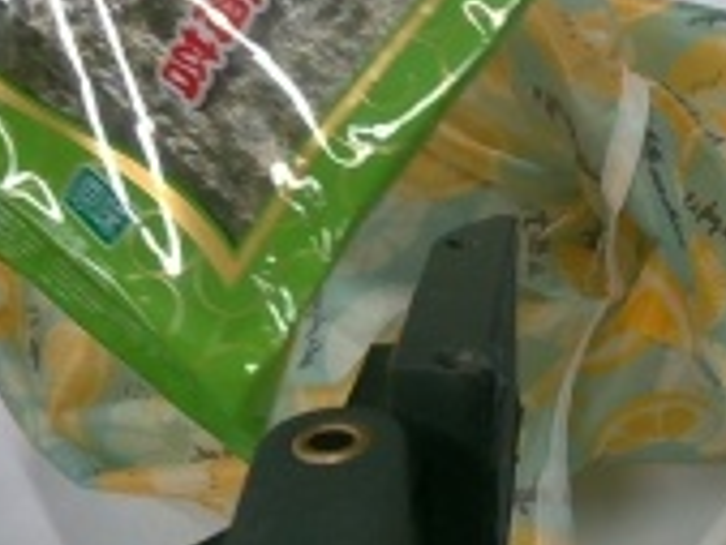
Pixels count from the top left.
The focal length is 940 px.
The surface at (15, 491) sits 340 millimetres from the camera.
From where the picture was taken, the surface at (457, 70) is about 132 millimetres away.
The distance separating the surface at (238, 96) and the surface at (414, 448) is roughly 84 millimetres.
The distance from the camera to the surface at (414, 448) comes out to 74 millimetres.
Between the surface at (238, 96) and the surface at (534, 190), the one closer to the camera is the surface at (238, 96).
